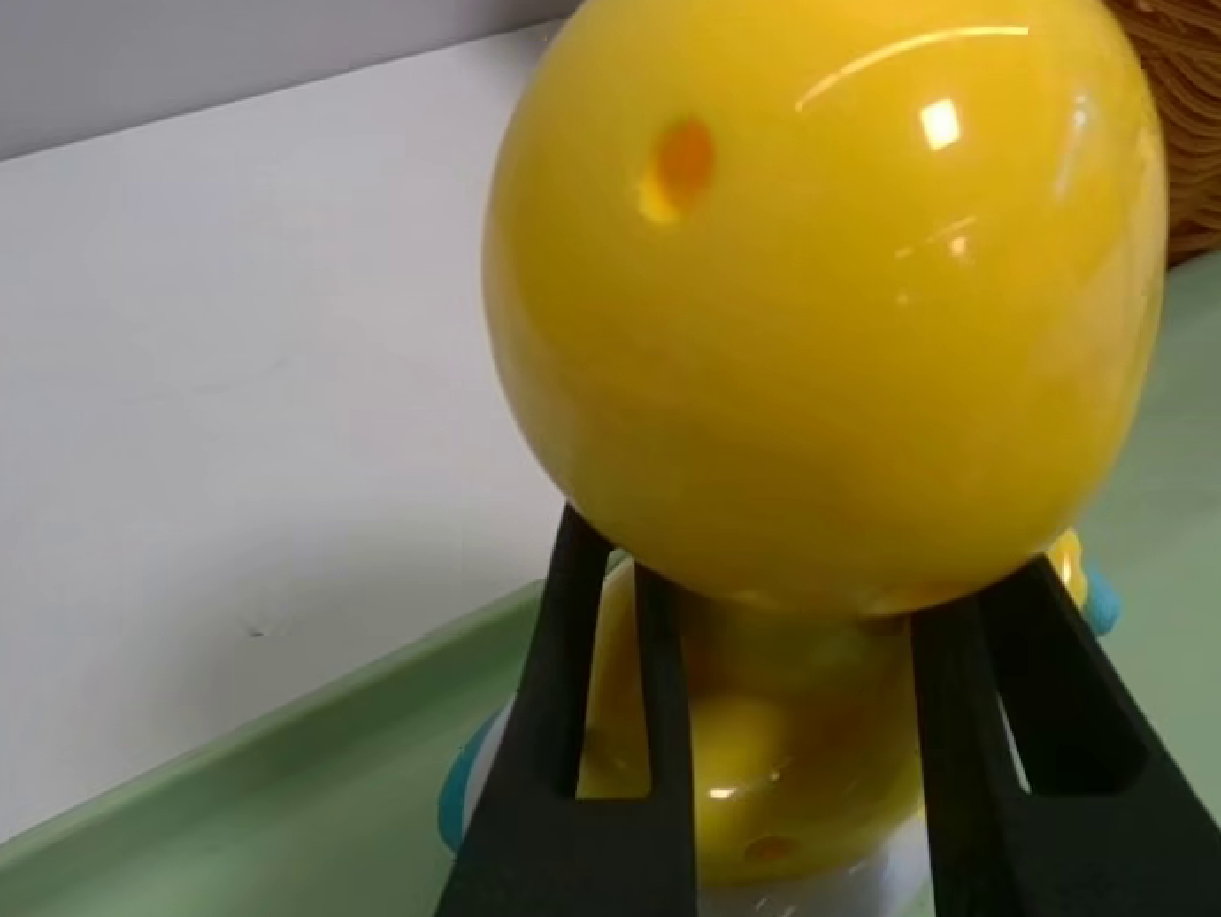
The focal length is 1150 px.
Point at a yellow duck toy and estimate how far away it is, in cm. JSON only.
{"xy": [825, 229], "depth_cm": 6.5}
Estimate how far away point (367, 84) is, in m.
0.28
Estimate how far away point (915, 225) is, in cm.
6.6
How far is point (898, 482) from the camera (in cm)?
7.1
